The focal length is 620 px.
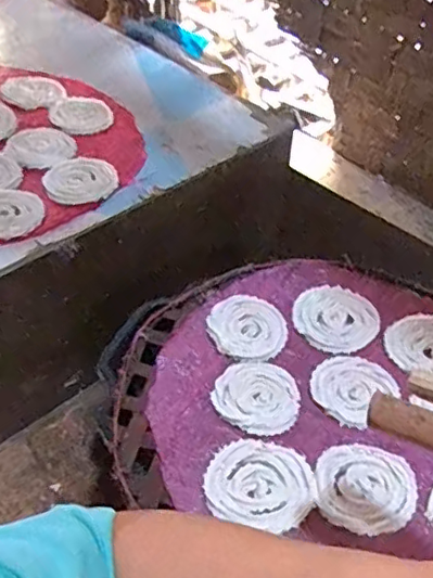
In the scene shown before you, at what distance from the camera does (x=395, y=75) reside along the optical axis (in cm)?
90.7

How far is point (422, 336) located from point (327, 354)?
0.317 ft

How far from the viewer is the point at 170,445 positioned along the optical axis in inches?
19.97

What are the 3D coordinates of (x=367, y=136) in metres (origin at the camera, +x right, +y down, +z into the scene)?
(0.243, -0.244, 1.004)

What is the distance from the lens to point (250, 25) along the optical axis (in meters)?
1.34

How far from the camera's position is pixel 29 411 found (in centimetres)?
77.1

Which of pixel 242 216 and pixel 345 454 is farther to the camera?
pixel 242 216

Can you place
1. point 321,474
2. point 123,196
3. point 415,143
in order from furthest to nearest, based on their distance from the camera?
point 415,143 > point 123,196 > point 321,474

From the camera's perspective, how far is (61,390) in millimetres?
779

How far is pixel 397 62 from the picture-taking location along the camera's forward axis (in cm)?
89.4

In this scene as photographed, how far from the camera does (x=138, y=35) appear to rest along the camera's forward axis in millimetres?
1314

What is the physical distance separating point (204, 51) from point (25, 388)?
2.689 feet

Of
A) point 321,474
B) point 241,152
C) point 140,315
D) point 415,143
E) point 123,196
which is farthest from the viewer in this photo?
point 415,143

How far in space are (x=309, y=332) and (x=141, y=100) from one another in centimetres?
45.5

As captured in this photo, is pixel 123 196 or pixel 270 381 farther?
pixel 123 196

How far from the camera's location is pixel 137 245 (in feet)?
2.40

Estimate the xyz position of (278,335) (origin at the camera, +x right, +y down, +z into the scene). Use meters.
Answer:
(0.060, 0.046, 0.597)

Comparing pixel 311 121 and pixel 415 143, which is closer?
pixel 415 143

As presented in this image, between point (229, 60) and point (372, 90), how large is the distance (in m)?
0.37

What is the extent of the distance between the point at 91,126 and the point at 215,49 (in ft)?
1.83

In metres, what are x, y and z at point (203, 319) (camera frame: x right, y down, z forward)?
(-0.012, 0.030, 0.602)

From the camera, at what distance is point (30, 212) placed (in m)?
0.66

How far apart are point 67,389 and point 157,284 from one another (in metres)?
0.17
